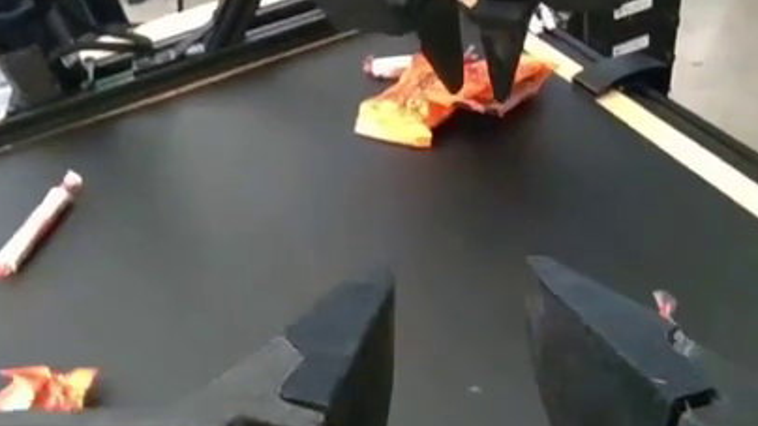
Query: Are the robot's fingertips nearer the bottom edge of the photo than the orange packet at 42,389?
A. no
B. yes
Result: A
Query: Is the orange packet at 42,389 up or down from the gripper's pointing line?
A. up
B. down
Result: B
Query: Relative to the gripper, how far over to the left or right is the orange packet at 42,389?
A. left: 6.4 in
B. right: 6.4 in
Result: A
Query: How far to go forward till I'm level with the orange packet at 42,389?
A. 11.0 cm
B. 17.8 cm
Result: A
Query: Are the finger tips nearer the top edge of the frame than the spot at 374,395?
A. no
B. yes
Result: B
